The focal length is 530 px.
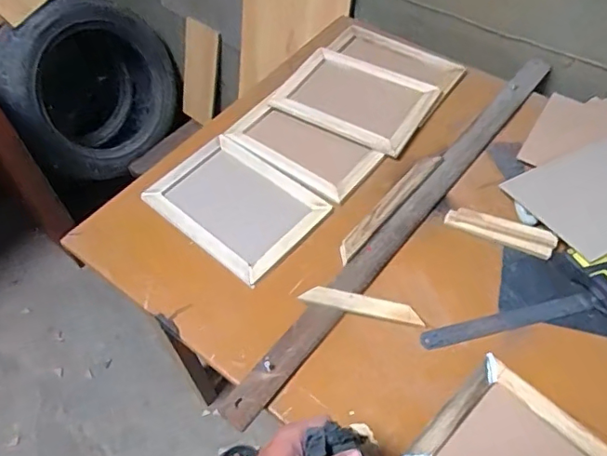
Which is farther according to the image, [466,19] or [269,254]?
[466,19]

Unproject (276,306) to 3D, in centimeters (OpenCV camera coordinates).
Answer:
(-4.3, 12.6, 83.9)

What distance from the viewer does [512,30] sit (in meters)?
1.16

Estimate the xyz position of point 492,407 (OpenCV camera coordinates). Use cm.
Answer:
(25.8, 24.5, 71.9)

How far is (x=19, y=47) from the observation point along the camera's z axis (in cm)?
152.4

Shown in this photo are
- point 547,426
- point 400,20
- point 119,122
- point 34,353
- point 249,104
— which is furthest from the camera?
point 119,122

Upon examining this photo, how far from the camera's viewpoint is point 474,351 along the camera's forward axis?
0.78m

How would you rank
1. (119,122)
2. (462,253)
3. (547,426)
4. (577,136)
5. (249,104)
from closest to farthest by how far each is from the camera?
(547,426) < (462,253) < (577,136) < (249,104) < (119,122)

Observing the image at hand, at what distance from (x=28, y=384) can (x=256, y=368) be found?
1.10m

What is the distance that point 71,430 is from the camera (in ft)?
4.95

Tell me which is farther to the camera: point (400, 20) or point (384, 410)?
point (400, 20)

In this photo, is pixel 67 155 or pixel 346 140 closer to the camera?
pixel 346 140

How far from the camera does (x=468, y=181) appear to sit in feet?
3.17

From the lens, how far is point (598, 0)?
1.03 m

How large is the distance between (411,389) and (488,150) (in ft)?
1.63

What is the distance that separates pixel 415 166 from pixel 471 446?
48.3cm

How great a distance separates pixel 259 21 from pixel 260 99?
1.678ft

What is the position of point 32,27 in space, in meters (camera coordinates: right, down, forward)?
(-0.795, -0.589, 1.544)

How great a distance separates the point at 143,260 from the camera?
2.981ft

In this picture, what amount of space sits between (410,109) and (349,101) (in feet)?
0.41

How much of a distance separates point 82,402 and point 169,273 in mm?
882

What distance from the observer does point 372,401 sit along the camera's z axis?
741 mm

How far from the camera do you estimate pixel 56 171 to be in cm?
179.3
